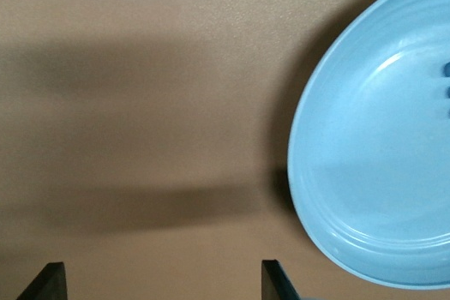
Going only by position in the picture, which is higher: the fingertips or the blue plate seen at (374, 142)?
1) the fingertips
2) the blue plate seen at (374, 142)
2
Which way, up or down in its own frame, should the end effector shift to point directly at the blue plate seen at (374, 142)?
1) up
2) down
1
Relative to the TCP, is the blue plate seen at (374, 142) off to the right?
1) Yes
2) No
1
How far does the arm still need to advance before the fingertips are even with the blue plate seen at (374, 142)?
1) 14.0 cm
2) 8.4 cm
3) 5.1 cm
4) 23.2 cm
3
